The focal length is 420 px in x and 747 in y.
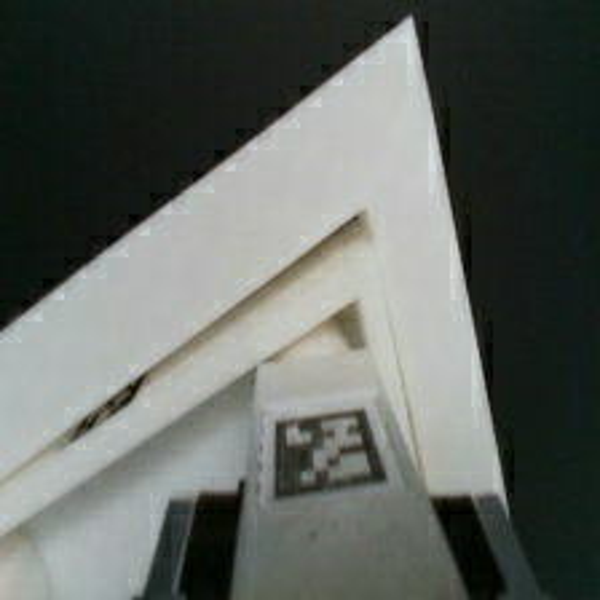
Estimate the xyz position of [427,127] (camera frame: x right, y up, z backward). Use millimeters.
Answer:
(31, 24, -107)

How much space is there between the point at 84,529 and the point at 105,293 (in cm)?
6.1

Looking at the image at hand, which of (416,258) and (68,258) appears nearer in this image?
(416,258)

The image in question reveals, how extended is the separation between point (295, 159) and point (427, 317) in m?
0.042

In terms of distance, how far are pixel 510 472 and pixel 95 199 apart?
15.0 cm

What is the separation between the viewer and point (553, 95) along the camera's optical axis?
0.136m

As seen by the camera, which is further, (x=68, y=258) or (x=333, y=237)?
(x=68, y=258)

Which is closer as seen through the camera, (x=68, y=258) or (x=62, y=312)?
(x=62, y=312)

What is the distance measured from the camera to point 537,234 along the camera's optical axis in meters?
0.142

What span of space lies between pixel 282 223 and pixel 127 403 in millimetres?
50

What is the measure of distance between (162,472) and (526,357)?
0.126 metres

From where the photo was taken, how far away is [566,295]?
14.5 cm

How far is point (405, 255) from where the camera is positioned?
110mm

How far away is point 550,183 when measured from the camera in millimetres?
140

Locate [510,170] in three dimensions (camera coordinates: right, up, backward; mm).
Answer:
(67, 23, -138)

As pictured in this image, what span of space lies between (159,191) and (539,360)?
13.2cm

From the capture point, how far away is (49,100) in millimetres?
130

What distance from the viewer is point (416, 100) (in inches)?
4.17

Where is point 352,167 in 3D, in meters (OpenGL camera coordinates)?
(0.012, 0.018, -0.107)

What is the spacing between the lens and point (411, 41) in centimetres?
10.5

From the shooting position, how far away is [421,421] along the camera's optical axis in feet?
0.387
